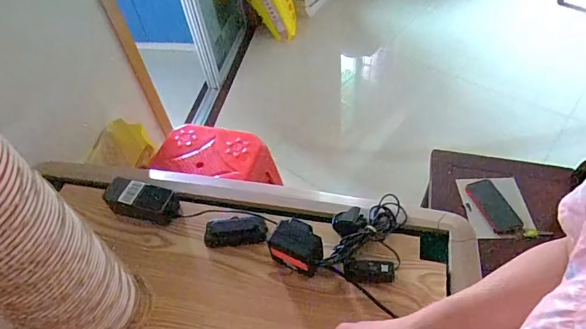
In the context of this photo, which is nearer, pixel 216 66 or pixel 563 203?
pixel 563 203

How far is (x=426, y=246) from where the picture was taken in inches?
27.09

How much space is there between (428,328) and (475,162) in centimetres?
88.8

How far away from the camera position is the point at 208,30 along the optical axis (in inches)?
88.11

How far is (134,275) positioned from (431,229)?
0.521 metres

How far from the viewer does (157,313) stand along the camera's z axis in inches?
25.57

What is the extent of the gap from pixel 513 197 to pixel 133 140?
3.689ft

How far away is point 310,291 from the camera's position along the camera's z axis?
65.1 centimetres

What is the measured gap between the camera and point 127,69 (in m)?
1.454

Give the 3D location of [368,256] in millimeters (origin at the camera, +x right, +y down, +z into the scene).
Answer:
(122, 148, 655)

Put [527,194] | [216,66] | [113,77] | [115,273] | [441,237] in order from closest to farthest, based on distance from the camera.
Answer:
[115,273]
[441,237]
[527,194]
[113,77]
[216,66]

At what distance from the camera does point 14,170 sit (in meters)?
0.435

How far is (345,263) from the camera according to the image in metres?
0.647

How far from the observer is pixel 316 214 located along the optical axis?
0.755 metres

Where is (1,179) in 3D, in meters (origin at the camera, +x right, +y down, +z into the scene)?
(-0.296, 0.016, 0.413)

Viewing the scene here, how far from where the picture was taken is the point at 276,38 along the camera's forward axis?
8.078ft

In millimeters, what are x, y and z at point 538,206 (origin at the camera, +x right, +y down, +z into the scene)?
(651, 111, 1077)

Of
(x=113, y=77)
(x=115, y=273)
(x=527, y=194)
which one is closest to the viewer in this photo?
(x=115, y=273)

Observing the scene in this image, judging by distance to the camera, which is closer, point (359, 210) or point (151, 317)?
point (151, 317)

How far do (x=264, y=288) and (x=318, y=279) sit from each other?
89 millimetres

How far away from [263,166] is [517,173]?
0.719m

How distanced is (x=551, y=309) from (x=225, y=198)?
0.582 m

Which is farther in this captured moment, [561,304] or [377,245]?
[377,245]
